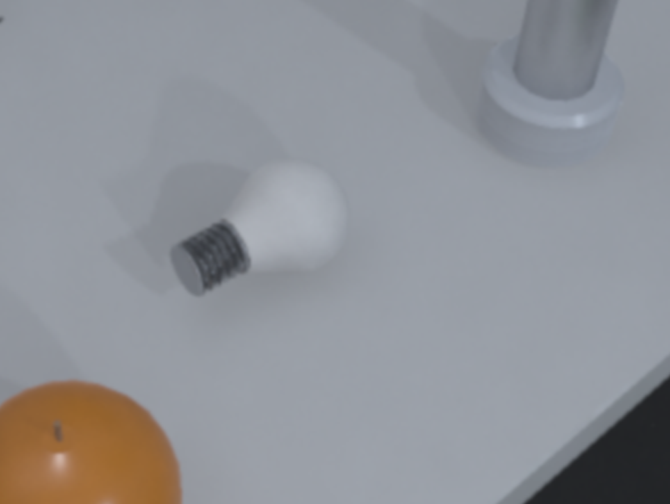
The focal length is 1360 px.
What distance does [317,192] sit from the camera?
59.1cm

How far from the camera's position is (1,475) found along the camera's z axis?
18.39 inches

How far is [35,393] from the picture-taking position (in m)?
0.491

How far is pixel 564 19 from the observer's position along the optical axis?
618mm

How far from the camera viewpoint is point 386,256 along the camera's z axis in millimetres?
634

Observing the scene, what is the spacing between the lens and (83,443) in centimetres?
47.2

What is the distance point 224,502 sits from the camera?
1.798ft

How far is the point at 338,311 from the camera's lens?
24.10 inches
